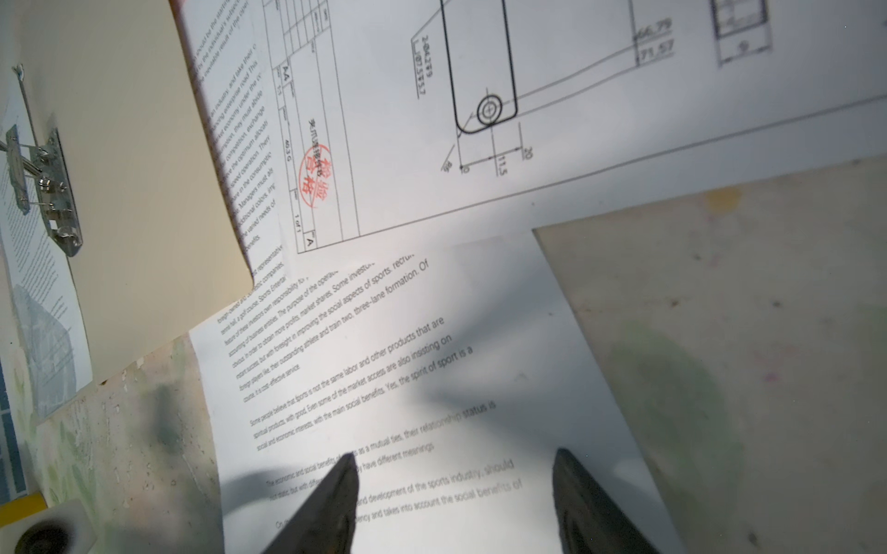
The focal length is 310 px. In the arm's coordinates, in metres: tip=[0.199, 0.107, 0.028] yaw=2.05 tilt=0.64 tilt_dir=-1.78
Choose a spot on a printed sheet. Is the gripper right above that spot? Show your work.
Printed sheet: pixel (432, 384)
Spot straight below the gripper: (469, 438)
Error right in the picture ≈ -0.015 m
Error up in the picture ≈ 0.015 m
Picture right, in the arm's axes = (cos(yaw), sin(yaw)) = (cos(2.05), sin(2.05)) = (-0.461, 0.887)
Picture up, in the arm's axes = (-sin(yaw), cos(yaw)) = (-0.887, -0.461)
Move = error right × picture right + error up × picture up = -0.015 × (-0.461, 0.887) + 0.015 × (-0.887, -0.461) = (-0.006, -0.020) m
Goal = tip + move = (0.199, 0.107) + (-0.006, -0.020) = (0.193, 0.087) m
Distance to move = √((-0.006)² + (-0.020)²) = 0.021 m
Lined up (within 0.02 m)? 0.021 ≥ 0.02, so no
